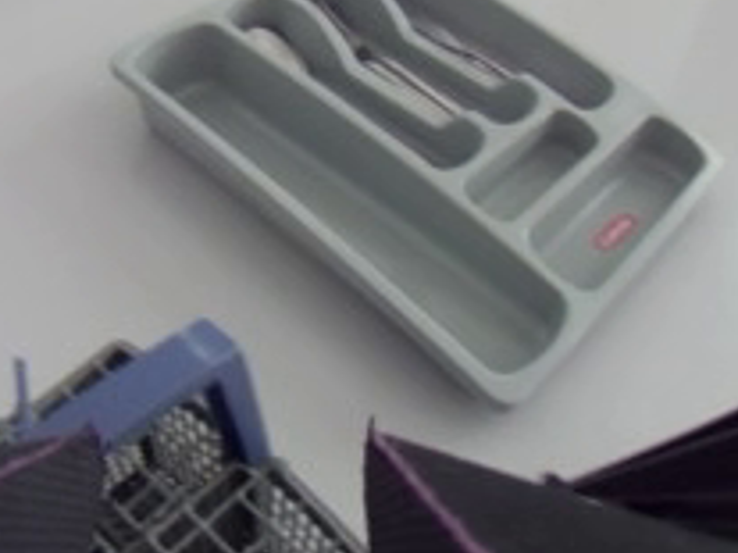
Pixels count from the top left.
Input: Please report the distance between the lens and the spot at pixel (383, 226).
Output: The spot at pixel (383, 226) sits about 52.8 cm away.
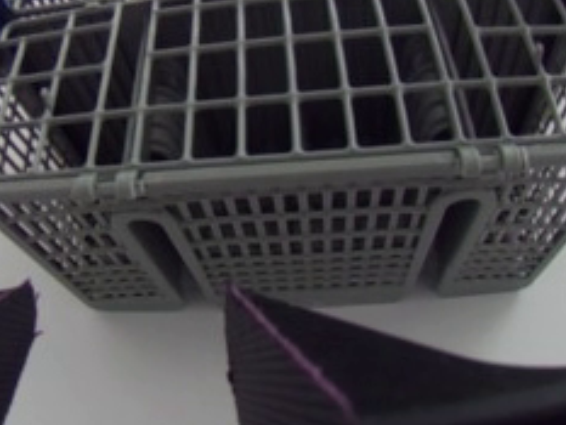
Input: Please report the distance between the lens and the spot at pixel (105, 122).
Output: The spot at pixel (105, 122) sits about 15.8 cm away.
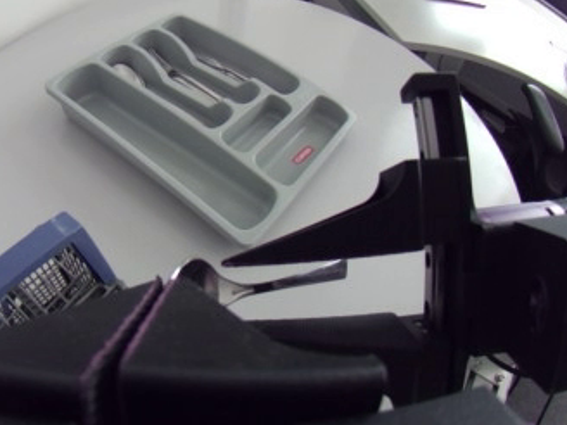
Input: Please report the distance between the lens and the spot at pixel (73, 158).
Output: The spot at pixel (73, 158) sits about 45.4 cm away.
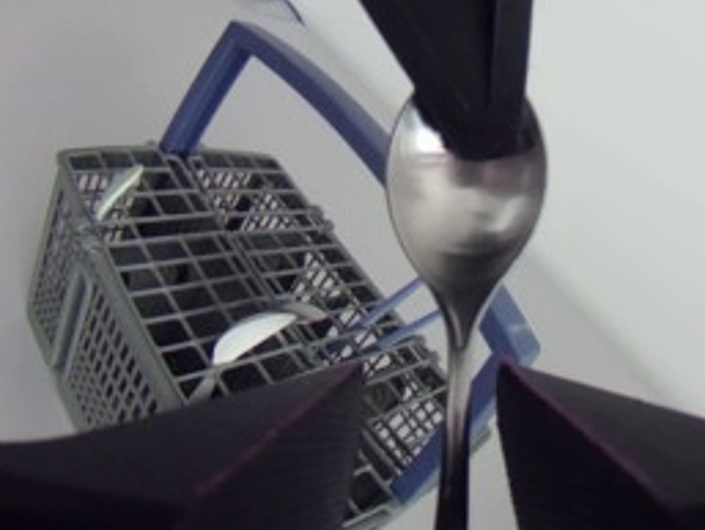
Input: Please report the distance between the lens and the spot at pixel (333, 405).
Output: The spot at pixel (333, 405) sits about 8.7 cm away.
